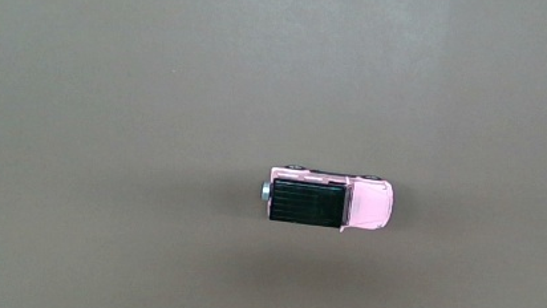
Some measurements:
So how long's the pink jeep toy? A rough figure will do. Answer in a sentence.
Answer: It comes to about 13 centimeters.
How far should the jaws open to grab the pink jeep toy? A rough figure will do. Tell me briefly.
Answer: 5 centimeters
